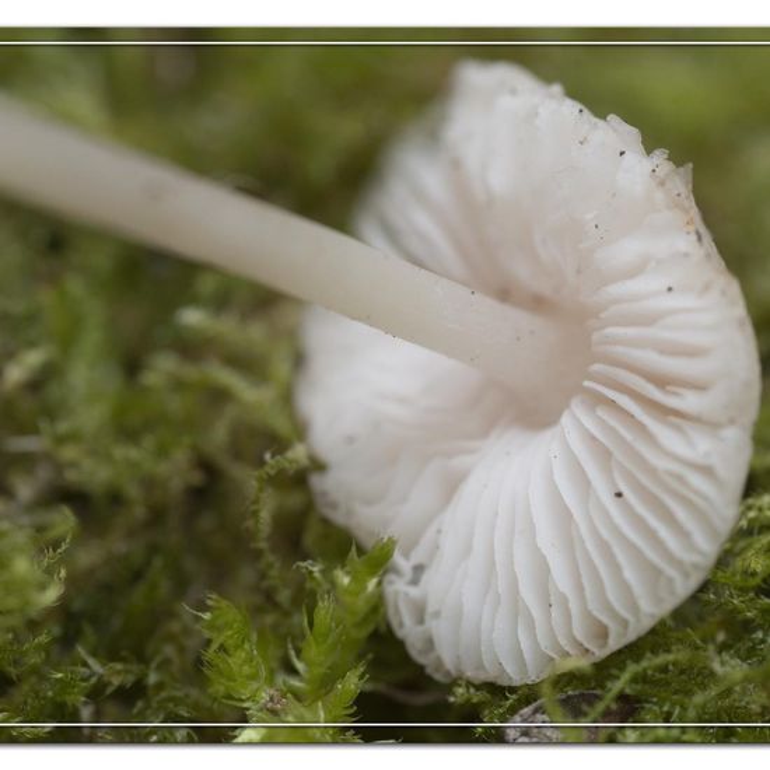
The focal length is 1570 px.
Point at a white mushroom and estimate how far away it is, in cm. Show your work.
Position in the image: (583, 416)
Opposite edges: (528, 681), (549, 88)
Apparent size = sqrt((549 - 528)^2 + (681 - 88)^2) = 593 px
True size ≈ 2.4 cm
Depth = focal length * true size / apparent size = 1570 * 2.4 / 593 = 6.4 cm
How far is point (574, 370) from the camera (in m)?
0.066
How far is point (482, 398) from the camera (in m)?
0.070
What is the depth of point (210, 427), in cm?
7.8
